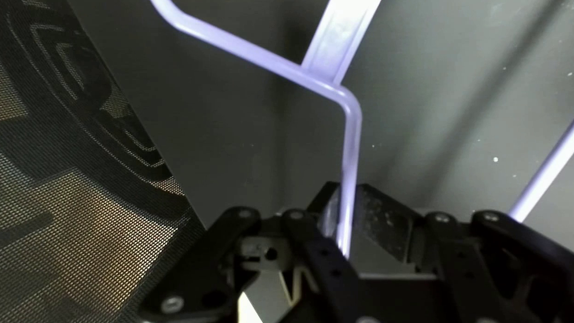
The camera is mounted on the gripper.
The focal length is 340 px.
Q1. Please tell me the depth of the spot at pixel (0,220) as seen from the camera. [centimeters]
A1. 32.0

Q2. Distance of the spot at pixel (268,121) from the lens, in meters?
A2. 0.239

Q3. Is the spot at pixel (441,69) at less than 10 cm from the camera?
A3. No

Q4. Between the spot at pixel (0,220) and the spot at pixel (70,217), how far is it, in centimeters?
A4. 5.6

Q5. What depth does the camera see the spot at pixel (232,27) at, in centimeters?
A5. 22.9

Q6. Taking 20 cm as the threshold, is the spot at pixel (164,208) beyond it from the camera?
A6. Yes

